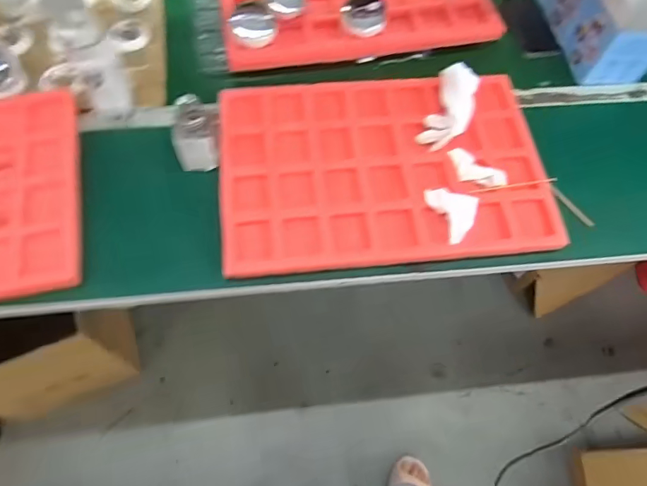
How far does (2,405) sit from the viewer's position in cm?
101.9

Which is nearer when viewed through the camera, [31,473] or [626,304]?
[31,473]

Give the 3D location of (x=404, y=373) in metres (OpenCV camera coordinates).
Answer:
(0.231, 0.373, 1.328)

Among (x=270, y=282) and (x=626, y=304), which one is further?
(x=626, y=304)

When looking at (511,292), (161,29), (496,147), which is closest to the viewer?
(496,147)

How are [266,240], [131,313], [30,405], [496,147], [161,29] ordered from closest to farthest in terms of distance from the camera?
[266,240] → [496,147] → [161,29] → [30,405] → [131,313]

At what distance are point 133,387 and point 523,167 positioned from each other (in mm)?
1077

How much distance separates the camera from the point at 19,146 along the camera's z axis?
2.329ft

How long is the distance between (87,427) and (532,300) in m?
1.269

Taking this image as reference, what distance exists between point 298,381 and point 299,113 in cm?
80.7

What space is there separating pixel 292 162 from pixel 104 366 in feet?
2.598

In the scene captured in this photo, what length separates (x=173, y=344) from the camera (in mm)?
1269

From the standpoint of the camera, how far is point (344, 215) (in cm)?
67.9

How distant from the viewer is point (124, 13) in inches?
34.41

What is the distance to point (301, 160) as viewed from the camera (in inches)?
28.20

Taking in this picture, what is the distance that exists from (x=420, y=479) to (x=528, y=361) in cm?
50.5

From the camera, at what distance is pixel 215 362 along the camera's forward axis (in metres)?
1.295

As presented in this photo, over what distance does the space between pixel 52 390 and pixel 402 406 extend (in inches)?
35.23

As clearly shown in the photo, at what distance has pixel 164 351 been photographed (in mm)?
1266

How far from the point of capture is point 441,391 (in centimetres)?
132.5

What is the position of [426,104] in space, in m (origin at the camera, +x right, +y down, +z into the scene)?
(0.172, -0.230, 0.771)

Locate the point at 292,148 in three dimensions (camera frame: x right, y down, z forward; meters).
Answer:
(-0.049, -0.148, 0.727)

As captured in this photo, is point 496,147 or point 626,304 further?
point 626,304
